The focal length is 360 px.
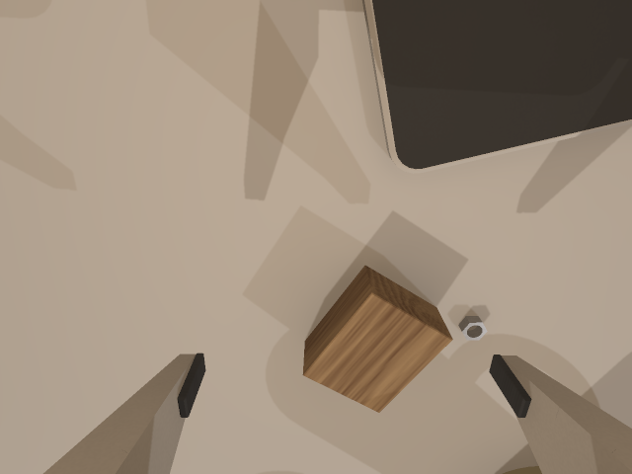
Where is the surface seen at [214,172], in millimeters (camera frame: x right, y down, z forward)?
(-38, -25, 137)

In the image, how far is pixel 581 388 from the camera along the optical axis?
17.9cm

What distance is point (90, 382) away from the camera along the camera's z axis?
0.595ft

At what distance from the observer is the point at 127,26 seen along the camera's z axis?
11.8 centimetres

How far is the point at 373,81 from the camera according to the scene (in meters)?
0.124

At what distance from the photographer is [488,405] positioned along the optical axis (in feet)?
0.605

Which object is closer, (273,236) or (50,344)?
(273,236)

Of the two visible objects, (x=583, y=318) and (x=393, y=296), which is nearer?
(x=393, y=296)

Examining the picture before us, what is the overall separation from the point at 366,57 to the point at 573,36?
63 mm

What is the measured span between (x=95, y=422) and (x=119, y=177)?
14.0 cm

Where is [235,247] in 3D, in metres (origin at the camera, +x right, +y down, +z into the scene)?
(-0.033, 0.004, 0.150)

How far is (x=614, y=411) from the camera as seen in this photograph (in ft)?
0.607

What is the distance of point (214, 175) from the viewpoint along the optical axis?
0.451 ft

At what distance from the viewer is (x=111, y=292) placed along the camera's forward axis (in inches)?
6.28

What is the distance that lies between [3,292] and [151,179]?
9.2 centimetres

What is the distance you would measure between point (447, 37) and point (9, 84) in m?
0.148

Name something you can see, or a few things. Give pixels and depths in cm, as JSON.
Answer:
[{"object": "block", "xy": [374, 341], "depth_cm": 14.1}, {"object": "nut", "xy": [476, 331], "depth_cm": 16.3}]

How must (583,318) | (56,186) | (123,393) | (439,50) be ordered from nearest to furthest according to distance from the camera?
1. (439,50)
2. (56,186)
3. (583,318)
4. (123,393)
